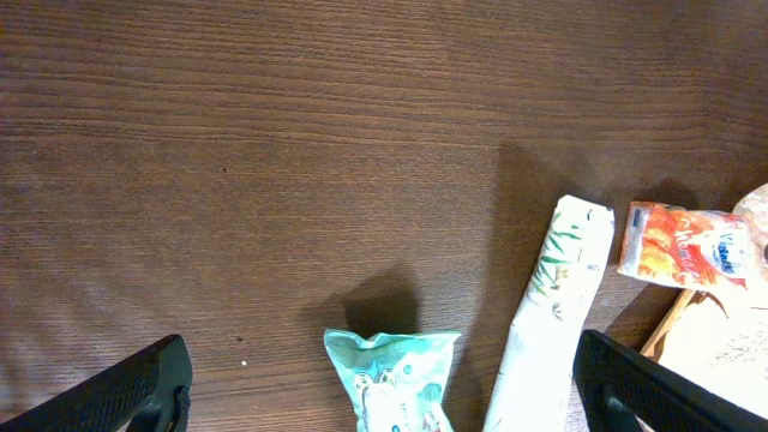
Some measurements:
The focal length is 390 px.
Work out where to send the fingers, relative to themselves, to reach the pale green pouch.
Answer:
right: 0.2 inches, then down: 4.2 inches, then forward: 3.8 inches
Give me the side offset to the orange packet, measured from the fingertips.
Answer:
right: 7.9 inches
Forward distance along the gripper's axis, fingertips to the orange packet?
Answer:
5.9 inches
